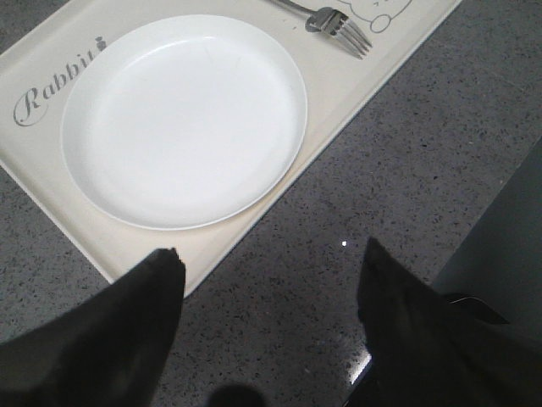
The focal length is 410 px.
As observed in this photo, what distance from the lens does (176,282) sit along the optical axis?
0.358 ft

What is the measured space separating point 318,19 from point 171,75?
0.433 ft

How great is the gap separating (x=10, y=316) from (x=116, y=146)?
0.136 meters

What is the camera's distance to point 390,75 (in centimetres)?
32.5

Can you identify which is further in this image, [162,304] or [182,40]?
[182,40]

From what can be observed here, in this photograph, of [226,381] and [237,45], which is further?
[237,45]

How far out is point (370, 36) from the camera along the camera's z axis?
0.346 metres

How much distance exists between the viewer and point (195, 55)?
0.349 m

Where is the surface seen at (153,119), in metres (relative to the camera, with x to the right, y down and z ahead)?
(-0.093, -0.052, 0.329)

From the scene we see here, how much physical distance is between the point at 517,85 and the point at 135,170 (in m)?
0.295

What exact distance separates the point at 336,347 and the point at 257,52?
0.747 feet

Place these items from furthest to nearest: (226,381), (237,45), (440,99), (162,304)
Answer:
(237,45), (440,99), (226,381), (162,304)

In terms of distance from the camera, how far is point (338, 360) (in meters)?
0.252

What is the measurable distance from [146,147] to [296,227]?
0.430 feet

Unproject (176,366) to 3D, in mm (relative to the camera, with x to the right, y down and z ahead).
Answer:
(-59, 112, 259)

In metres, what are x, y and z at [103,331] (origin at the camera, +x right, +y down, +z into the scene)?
(-0.031, 0.027, 0.076)

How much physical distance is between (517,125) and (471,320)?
0.899 ft

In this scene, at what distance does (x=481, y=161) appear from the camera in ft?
0.969

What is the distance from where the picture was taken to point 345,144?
30.9cm

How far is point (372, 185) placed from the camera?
0.968 feet

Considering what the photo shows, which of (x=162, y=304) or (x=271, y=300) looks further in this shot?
(x=271, y=300)

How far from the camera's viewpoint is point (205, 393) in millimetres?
252

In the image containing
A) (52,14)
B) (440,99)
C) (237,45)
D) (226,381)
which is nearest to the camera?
(226,381)
